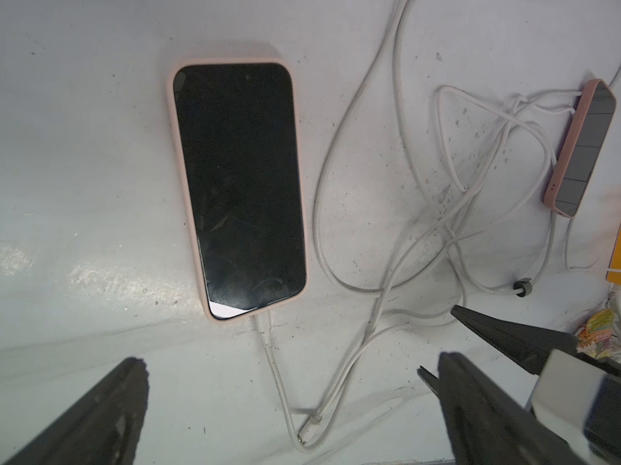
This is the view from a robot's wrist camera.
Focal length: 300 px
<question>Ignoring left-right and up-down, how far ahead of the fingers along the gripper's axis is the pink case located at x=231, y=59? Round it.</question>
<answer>12 cm</answer>
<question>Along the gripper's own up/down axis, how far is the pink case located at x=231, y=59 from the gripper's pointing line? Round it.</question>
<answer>7 cm up</answer>
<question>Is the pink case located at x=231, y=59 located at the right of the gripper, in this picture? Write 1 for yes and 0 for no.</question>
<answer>0</answer>
